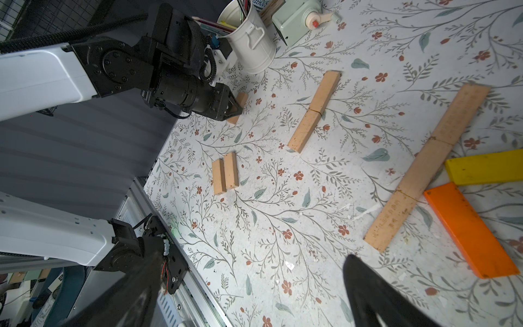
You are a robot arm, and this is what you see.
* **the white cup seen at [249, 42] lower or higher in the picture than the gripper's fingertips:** Higher.
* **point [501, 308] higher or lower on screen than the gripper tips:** Lower.
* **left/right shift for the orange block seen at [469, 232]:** 23.1 centimeters to the right.
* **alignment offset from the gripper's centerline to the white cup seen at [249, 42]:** 1.2 centimeters to the left / 12.1 centimeters up.
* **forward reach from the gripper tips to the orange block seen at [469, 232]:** 8.3 centimeters.
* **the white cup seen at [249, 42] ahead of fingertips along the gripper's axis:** 37.4 centimeters.
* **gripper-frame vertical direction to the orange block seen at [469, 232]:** Down.
